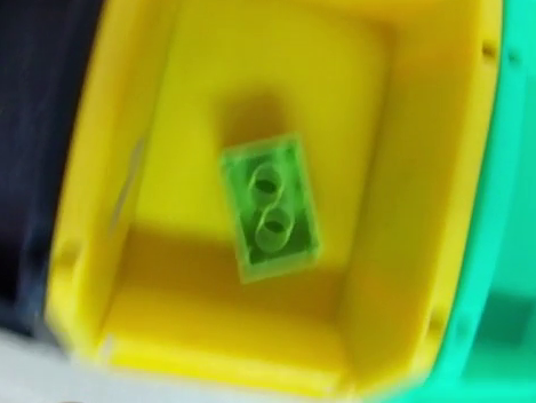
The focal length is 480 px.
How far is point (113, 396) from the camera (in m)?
0.217
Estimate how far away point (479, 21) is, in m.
0.131
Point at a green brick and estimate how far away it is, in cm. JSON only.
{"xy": [269, 194], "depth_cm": 18.4}
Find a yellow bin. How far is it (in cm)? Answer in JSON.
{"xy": [271, 9], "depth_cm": 20.0}
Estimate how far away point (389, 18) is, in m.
0.195
